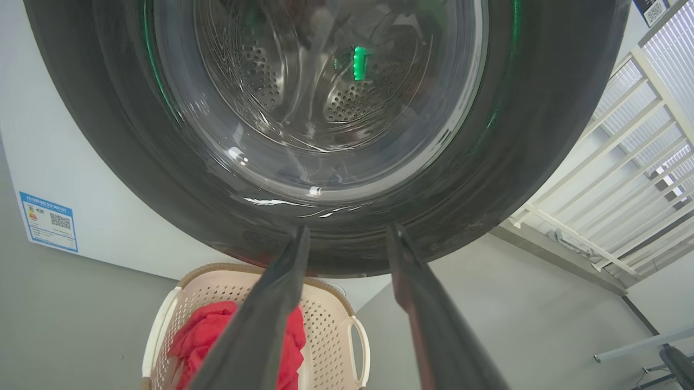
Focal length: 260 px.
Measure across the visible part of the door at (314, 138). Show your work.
Physical size ~ 46.8 cm
Edge pixels: (87, 138), (577, 138)
Apparent size = 577 - 87 = 490 px
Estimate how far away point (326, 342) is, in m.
0.465
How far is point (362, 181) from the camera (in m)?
0.344
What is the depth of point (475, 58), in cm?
25.9
